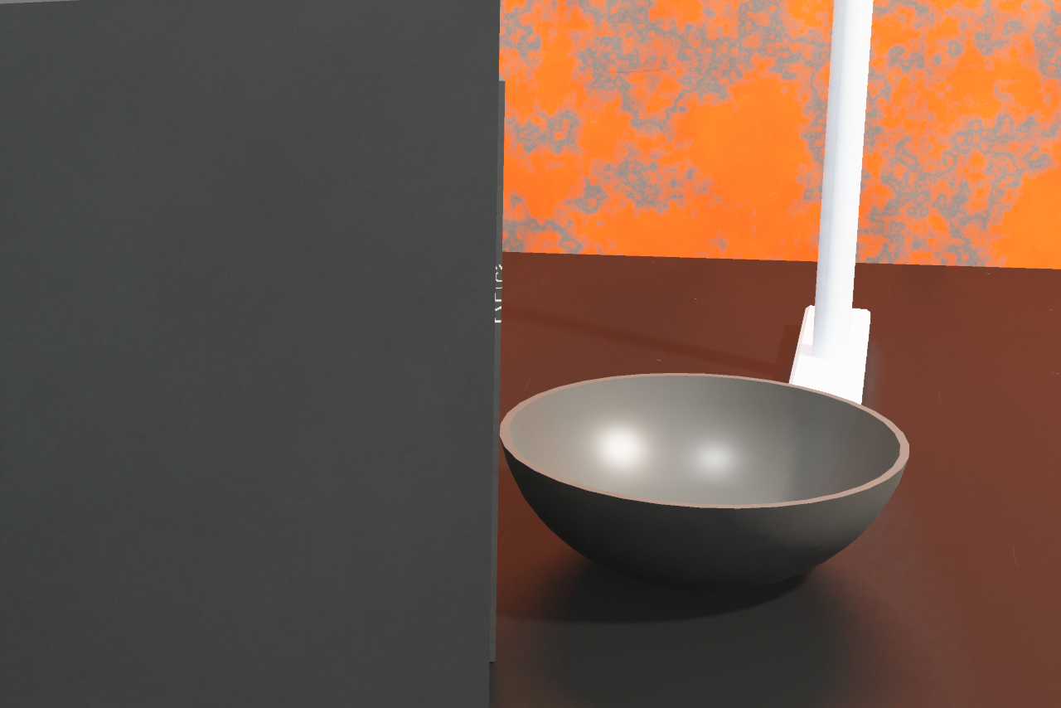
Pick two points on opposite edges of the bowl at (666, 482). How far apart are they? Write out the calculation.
Physical size ≈ 12.1 cm
Edges: (516, 482), (898, 482)
Size in the image = 898 - 516 = 382 px
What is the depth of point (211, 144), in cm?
35.9
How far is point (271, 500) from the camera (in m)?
0.383
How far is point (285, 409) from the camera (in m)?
0.380
